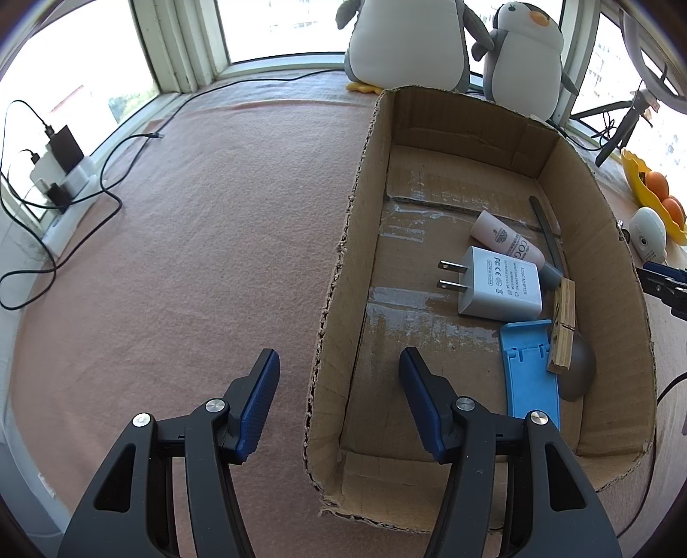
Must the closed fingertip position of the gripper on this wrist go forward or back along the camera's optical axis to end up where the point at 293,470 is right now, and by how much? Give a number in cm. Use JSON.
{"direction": "back", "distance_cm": 2.6}

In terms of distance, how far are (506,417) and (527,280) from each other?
8.4 cm

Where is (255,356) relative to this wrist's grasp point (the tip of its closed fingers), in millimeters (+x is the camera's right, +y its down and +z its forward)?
(-45, 3, 4)

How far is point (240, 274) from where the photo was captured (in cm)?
15.8

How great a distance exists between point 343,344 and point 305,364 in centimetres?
4.3

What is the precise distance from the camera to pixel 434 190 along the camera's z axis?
179mm

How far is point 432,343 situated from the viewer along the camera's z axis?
127 millimetres

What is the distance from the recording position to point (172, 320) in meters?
0.145

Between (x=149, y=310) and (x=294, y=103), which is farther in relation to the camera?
(x=294, y=103)

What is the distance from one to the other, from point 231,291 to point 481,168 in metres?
0.228

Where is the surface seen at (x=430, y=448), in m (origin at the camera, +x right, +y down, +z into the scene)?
(0.030, 0.053, 0.070)

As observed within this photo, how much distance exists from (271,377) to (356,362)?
0.138 feet

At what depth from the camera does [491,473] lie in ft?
0.147

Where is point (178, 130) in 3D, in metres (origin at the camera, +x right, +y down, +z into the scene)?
(-0.229, -0.223, 0.279)

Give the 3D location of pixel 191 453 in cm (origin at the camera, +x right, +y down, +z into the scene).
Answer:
(-4.0, 4.6, 5.2)

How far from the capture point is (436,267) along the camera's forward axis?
14.9 cm

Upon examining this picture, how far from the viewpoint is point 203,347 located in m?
0.137

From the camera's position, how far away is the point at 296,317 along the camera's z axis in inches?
5.66

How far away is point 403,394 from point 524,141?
0.765 ft

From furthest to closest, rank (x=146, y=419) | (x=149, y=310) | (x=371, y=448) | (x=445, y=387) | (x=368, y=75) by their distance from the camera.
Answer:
(x=368, y=75)
(x=149, y=310)
(x=371, y=448)
(x=445, y=387)
(x=146, y=419)

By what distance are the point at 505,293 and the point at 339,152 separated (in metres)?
0.178

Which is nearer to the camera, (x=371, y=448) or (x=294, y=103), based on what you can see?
(x=371, y=448)

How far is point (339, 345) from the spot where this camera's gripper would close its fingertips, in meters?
0.043

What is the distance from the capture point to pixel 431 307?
0.449 feet

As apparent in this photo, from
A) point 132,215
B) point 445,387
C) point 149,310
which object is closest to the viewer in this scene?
point 445,387

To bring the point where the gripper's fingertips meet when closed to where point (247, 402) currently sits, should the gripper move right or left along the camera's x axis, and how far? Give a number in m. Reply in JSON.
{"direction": "left", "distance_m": 0.030}

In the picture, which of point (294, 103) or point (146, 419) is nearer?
point (146, 419)
